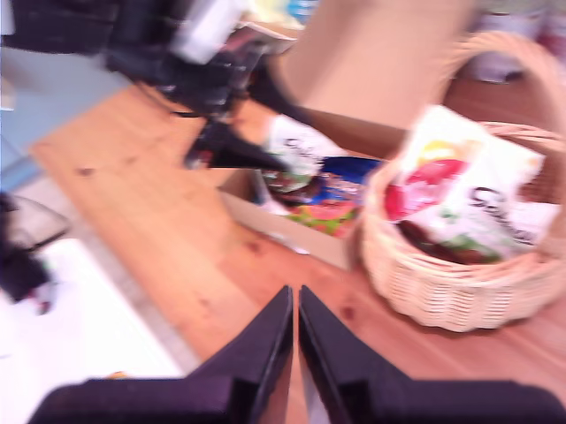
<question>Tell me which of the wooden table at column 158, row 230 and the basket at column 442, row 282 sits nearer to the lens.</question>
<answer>the basket</answer>
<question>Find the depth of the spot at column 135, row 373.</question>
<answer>17.8 in</answer>
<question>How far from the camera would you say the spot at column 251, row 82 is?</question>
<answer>16.5 in</answer>
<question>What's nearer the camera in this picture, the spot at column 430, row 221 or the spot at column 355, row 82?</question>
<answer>the spot at column 430, row 221</answer>
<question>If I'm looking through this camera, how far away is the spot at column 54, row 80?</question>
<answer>69.6 in</answer>
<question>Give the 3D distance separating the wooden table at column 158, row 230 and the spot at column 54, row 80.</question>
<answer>61.3 in</answer>
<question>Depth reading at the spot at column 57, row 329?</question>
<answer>20.2 in</answer>
